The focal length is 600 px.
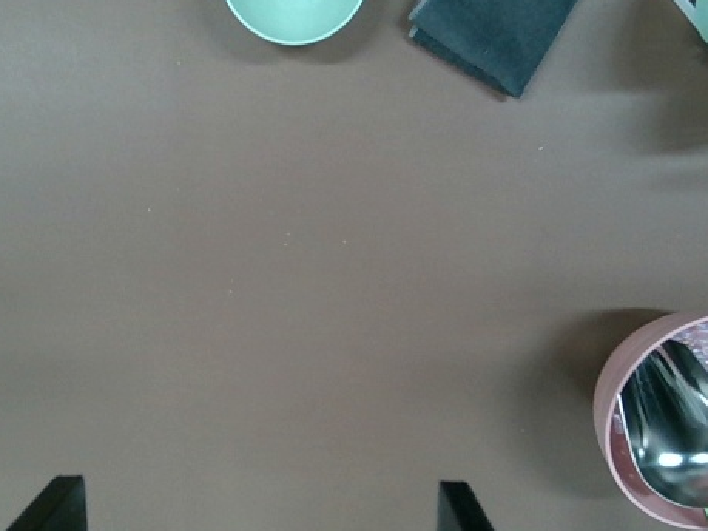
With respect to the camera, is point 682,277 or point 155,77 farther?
point 682,277

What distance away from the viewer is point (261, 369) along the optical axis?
580 mm

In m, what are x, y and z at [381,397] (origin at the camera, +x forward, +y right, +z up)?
(0.592, 0.027, -0.130)

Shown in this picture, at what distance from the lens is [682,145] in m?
0.559

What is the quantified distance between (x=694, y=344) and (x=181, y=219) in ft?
1.597

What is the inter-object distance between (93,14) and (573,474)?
635 millimetres

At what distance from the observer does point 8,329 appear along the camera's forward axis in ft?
1.836

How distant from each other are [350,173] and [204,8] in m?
0.193

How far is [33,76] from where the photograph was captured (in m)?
0.517

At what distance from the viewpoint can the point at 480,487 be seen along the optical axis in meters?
0.616

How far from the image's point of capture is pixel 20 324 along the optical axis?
55.9 centimetres

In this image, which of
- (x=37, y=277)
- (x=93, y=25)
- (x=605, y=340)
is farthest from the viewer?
(x=605, y=340)

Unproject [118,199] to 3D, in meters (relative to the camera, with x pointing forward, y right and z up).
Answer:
(0.541, -0.220, 0.061)

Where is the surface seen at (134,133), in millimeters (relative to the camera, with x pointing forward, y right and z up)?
(531, -200, 120)

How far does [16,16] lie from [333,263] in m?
0.359

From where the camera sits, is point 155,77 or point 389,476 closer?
point 155,77

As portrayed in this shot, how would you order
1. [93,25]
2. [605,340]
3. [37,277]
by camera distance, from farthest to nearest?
1. [605,340]
2. [37,277]
3. [93,25]

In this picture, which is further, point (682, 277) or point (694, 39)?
point (682, 277)

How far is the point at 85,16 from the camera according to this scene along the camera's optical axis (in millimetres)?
509

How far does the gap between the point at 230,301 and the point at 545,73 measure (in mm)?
352

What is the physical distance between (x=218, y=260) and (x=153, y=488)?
0.253 m

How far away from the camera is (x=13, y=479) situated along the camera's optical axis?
23.22 inches

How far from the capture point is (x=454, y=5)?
0.505 meters
